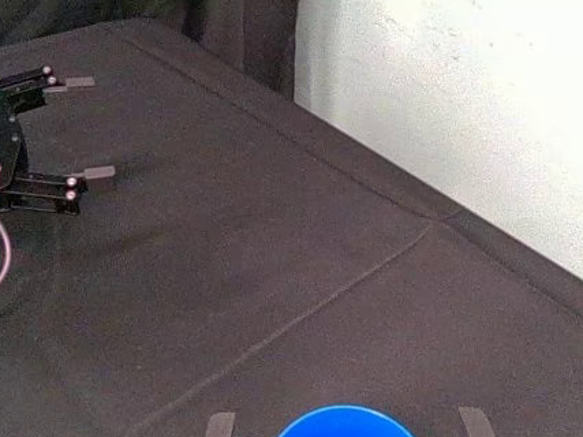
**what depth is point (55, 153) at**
approximately 54.3 centimeters

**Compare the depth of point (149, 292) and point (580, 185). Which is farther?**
point (580, 185)

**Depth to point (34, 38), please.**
approximately 74.9 centimeters

